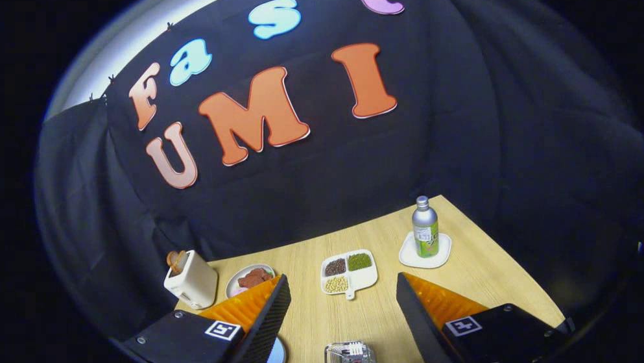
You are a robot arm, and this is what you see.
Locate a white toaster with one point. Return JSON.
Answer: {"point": [190, 278]}
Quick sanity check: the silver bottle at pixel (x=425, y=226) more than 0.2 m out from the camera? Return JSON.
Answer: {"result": true}
